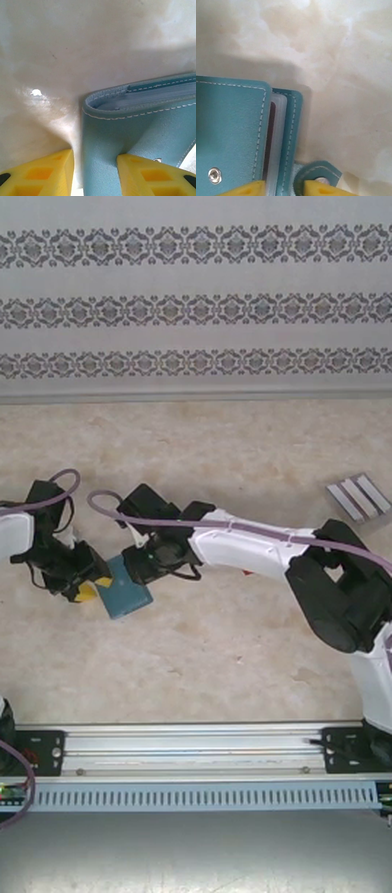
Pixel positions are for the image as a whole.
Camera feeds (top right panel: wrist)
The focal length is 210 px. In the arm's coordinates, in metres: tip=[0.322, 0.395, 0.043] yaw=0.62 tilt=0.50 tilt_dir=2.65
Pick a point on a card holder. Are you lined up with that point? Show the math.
Card holder: at (220, 130)
Spot straight below the gripper: (294, 175)
Gap right in the picture ≈ -0.036 m
Gap up in the picture ≈ 0.025 m
Picture right, in the arm's axes = (cos(yaw), sin(yaw)) = (cos(0.62), sin(0.62)) = (0.814, 0.581)
Picture up, in the arm's axes = (-sin(yaw), cos(yaw)) = (-0.581, 0.814)
Move = gap right × picture right + gap up × picture up = -0.036 × (0.814, 0.581) + 0.025 × (-0.581, 0.814) = (-0.044, -0.001) m
Goal = tip + move = (0.322, 0.395) + (-0.044, -0.001) = (0.278, 0.394) m
Distance to move = √((-0.044)² + (-0.001)²) = 0.044 m
Lined up (within 0.02 m)? 0.044 ≥ 0.02, so no
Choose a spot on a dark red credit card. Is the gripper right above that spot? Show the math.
Dark red credit card: at (270, 136)
Spot straight below the gripper: (294, 175)
Gap right in the picture ≈ -0.012 m
Gap up in the picture ≈ 0.022 m
Picture right, in the arm's axes = (cos(yaw), sin(yaw)) = (cos(0.62), sin(0.62)) = (0.814, 0.581)
Picture up, in the arm's axes = (-sin(yaw), cos(yaw)) = (-0.581, 0.814)
Move = gap right × picture right + gap up × picture up = -0.012 × (0.814, 0.581) + 0.022 × (-0.581, 0.814) = (-0.023, 0.011) m
Goal = tip + move = (0.322, 0.395) + (-0.023, 0.011) = (0.299, 0.406) m
Distance to move = √((-0.023)² + 0.011²) = 0.025 m
Lined up (within 0.02 m)? 0.025 ≥ 0.02, so no
